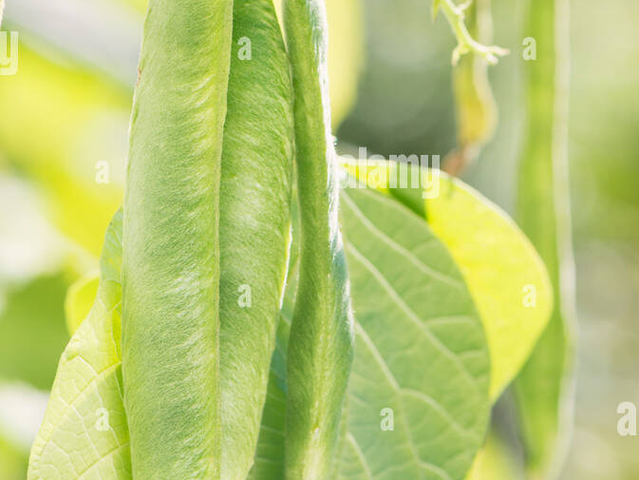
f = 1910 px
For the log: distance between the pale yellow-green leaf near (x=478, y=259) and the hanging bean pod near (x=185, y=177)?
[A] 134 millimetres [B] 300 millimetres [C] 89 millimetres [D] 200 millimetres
A

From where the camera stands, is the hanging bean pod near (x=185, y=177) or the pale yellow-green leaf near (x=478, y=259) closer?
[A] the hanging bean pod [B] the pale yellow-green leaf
A

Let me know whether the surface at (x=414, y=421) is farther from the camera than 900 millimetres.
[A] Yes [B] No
B

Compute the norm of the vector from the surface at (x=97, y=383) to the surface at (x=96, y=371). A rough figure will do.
2 millimetres

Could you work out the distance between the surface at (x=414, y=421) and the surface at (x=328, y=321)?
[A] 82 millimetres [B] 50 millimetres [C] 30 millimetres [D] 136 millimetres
A

